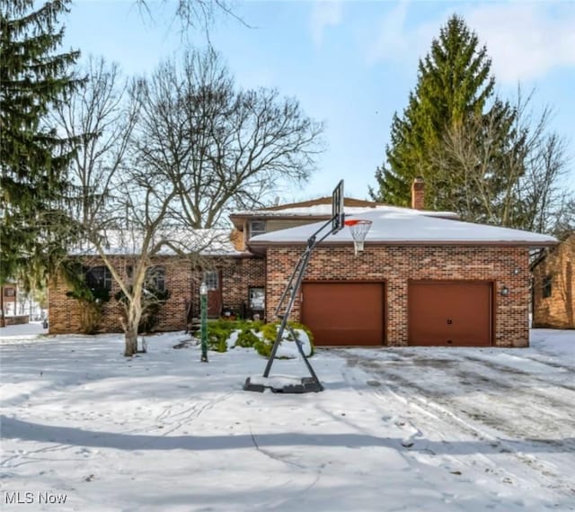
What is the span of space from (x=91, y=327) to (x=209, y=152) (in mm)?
10625

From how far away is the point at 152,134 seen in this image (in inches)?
980

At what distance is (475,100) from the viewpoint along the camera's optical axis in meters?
30.3

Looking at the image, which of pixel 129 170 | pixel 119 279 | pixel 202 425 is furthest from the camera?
pixel 129 170

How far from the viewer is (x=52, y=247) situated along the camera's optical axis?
1585 cm

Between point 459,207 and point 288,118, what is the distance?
1054 centimetres

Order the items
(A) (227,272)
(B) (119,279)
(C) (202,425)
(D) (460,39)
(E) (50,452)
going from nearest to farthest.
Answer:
(E) (50,452) < (C) (202,425) < (B) (119,279) < (A) (227,272) < (D) (460,39)

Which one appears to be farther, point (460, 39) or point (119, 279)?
point (460, 39)

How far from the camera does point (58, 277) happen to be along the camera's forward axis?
18.7 m

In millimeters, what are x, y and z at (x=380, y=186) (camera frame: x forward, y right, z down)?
(36375, 6757, -5027)

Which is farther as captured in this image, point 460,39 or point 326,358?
point 460,39

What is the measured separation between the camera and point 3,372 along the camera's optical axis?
9.16 m

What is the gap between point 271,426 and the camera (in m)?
5.95

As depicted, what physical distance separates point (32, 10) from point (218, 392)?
37.7ft

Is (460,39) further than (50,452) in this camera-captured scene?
Yes

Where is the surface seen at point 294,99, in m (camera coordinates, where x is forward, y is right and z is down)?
(27.62, 0.37, -8.63)

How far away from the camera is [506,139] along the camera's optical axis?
2645 cm

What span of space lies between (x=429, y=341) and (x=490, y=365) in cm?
383

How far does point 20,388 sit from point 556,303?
2345 cm

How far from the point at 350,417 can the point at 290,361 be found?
478 cm

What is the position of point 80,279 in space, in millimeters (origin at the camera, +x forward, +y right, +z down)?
(17391, -7194, 812)

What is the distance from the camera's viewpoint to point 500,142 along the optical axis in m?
26.5

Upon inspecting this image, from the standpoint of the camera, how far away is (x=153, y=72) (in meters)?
26.0
